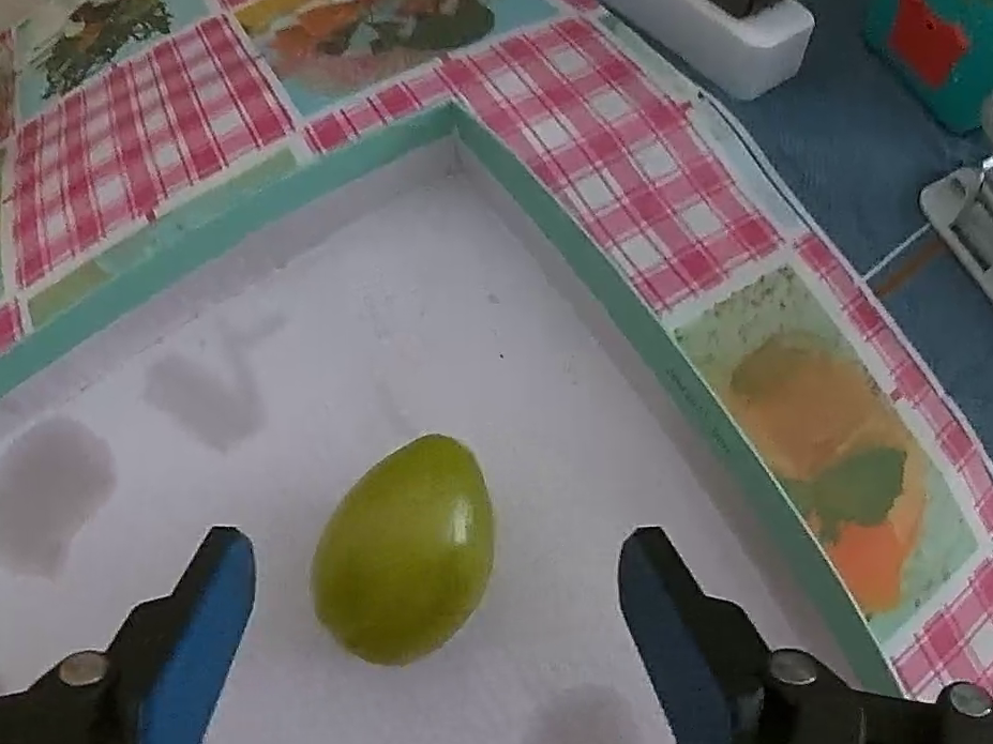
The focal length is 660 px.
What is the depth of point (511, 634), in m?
0.155
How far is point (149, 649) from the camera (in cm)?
7.5
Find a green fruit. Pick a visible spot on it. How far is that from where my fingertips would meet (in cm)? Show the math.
Where the fingertips would meet: at (437, 550), depth ≈ 12.9 cm
Green fruit: at (402, 567), depth ≈ 13.3 cm
Ahead = object depth - fingertip depth = 13.3 - 12.9 = 0.4 cm
Right of the fingertips ≈ -0.7 cm
Down from the fingertips ≈ 0.5 cm
Straight-line distance = √(ahead² + right² + down²) = √(0.4² + (-0.7)² + 0.5²) = 0.9 cm
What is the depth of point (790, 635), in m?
0.144
